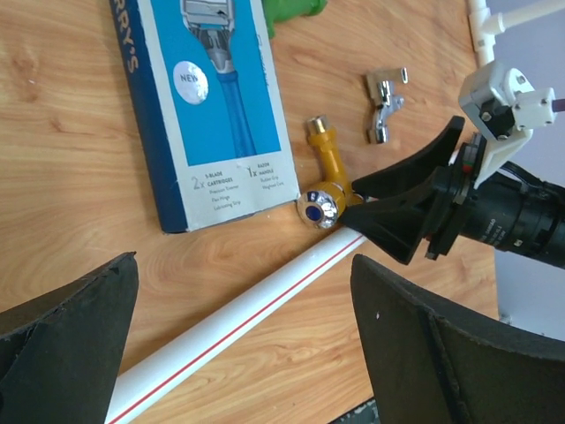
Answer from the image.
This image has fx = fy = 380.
Q1. Euclidean distance, fingertips → the box at [194, 41]? (Unit: mm)
A1. roughly 174 millimetres

Q2. Fingertips to the white pipe at [145, 383], what's the distance? (Unit: mm)
A2. Around 123 millimetres to the white pipe at [145, 383].

